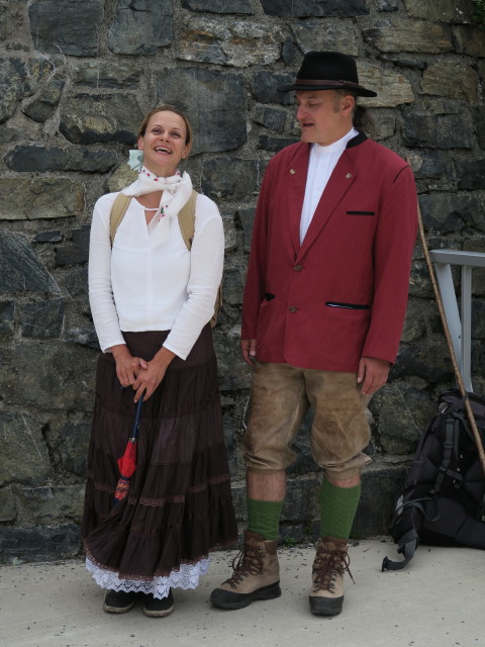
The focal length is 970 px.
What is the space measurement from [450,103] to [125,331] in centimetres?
170

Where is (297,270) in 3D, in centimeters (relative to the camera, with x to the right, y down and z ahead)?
(17, -16, 296)

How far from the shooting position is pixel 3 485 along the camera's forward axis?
134 inches

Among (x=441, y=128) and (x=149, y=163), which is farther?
(x=441, y=128)

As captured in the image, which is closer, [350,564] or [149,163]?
[149,163]

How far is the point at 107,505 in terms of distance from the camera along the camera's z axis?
2963mm

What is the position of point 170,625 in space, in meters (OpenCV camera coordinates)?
(-0.22, 0.92, 2.94)

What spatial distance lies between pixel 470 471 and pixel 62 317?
1598mm

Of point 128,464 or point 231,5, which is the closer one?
point 128,464

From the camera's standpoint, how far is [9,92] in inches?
128

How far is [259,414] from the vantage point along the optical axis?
311 centimetres

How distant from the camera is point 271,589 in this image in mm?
3156

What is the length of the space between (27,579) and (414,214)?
5.85ft

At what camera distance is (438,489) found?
358 cm

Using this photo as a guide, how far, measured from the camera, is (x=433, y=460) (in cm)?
363

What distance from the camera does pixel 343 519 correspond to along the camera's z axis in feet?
10.1

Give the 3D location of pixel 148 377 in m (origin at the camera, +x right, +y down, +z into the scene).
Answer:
(-0.28, 0.16, 2.85)

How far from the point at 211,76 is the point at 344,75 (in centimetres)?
69

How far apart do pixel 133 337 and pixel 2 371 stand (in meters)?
0.66

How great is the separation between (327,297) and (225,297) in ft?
2.18

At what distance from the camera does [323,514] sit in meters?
3.12
